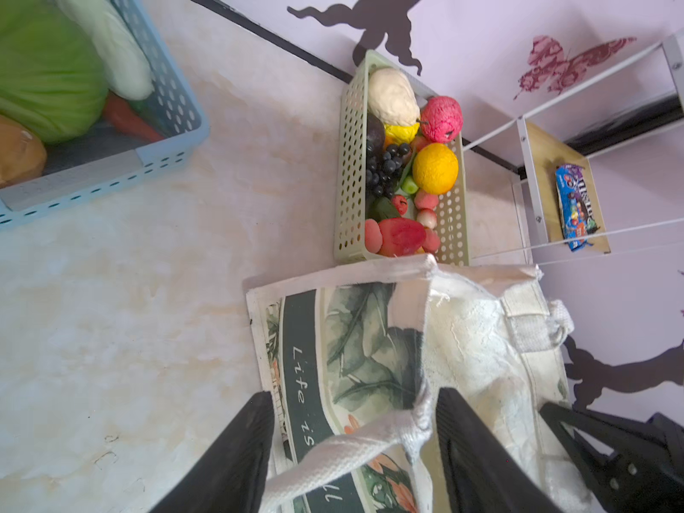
> From the camera's perspective, if the gripper moves sideways to knock the pale green toy cabbage at x=19, y=61 aside, is the gripper side closest to the pale green toy cabbage at x=19, y=61 its right or left?
Left.
> In the camera image, with column numbers increasing rightward, does the pale green toy cabbage at x=19, y=61 have a smaller or larger column number than the gripper?
Smaller.
